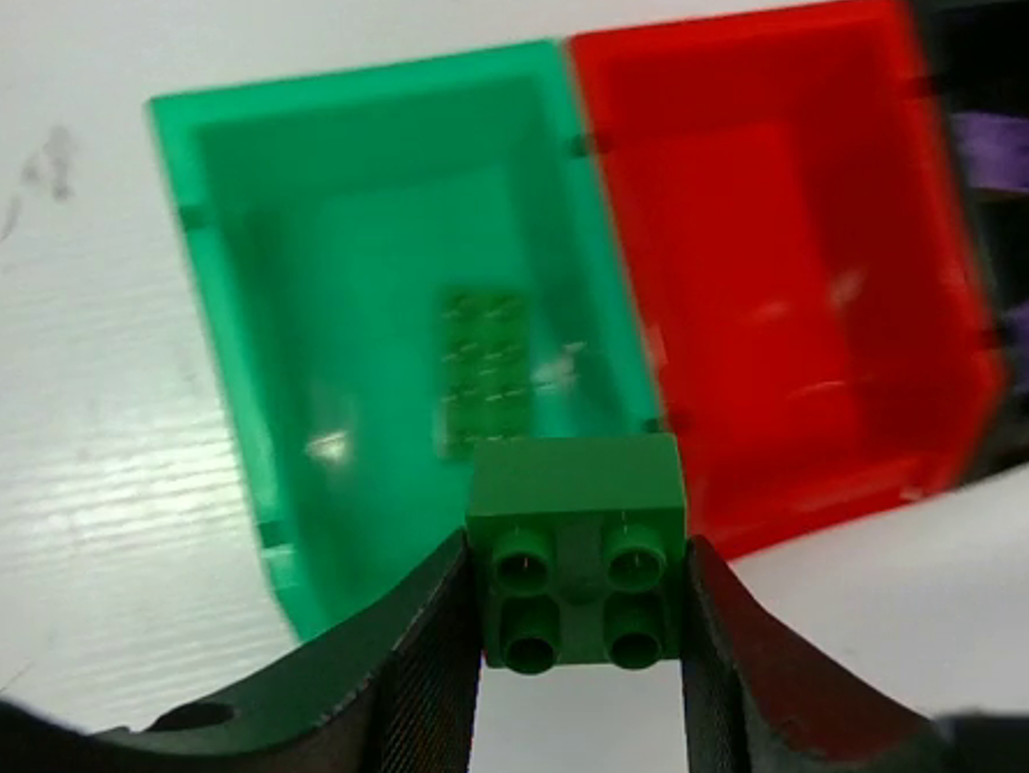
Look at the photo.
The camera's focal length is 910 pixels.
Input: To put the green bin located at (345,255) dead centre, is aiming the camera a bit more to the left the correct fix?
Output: Yes
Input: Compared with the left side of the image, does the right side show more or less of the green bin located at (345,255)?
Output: Less
